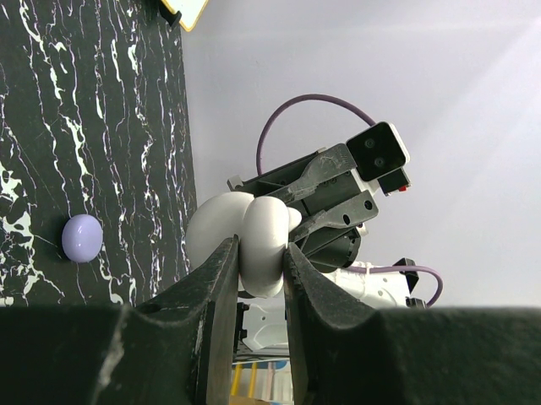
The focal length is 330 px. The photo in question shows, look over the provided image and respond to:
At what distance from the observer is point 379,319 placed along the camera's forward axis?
35 mm

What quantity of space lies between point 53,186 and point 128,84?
214mm

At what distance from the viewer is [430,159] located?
0.731 metres

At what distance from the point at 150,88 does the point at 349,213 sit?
0.433 m

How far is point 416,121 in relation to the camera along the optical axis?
714 millimetres

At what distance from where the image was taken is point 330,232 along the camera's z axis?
0.250 meters

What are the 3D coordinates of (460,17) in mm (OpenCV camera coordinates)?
(392, -376, 655)

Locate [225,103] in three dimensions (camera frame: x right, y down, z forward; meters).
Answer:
(-0.088, -0.229, 0.747)

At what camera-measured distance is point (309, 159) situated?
0.260 metres

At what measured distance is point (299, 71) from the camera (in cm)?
71.7

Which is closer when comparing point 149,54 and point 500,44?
point 149,54

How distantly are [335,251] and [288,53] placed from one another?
0.530 meters

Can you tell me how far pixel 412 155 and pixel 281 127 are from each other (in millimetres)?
298

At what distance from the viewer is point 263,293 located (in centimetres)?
14.7

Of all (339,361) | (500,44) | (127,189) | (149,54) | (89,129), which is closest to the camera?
(339,361)

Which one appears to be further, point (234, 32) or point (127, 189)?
point (234, 32)

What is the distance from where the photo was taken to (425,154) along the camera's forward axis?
73.0cm

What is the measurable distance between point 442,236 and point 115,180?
71.3cm

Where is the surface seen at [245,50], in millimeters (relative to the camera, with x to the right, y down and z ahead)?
(-41, -336, 715)

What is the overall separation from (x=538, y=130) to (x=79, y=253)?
871 millimetres

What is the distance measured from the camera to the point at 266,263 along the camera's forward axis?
0.446 feet

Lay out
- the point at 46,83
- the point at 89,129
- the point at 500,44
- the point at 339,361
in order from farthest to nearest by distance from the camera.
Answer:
the point at 500,44 → the point at 89,129 → the point at 46,83 → the point at 339,361
